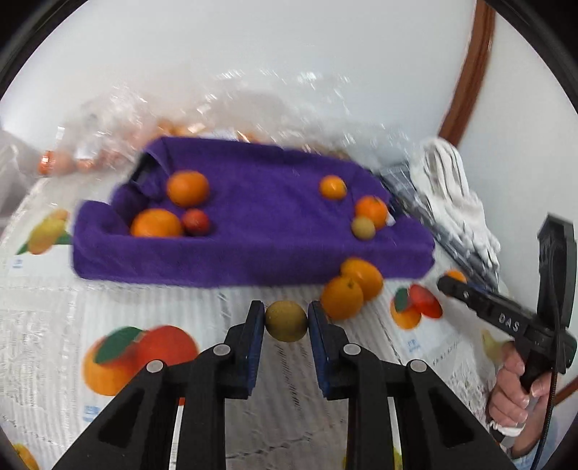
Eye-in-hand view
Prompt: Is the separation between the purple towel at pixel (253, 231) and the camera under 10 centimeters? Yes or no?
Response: No

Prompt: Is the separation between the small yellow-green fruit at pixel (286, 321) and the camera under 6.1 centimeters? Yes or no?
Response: No

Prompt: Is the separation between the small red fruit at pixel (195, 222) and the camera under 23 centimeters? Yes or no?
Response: Yes

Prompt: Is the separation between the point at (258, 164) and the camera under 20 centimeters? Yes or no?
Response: No

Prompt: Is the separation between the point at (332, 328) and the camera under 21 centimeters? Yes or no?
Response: Yes

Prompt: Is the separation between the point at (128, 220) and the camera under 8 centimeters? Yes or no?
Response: No

